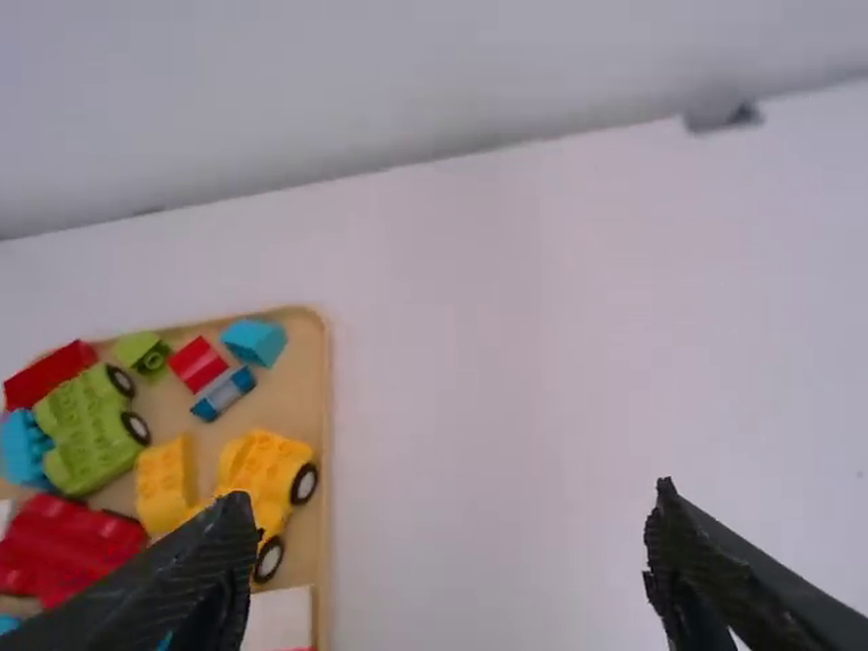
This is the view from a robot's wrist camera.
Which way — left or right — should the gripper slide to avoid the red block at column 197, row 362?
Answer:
Right.
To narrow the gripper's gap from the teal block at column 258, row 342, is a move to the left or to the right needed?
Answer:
Left.
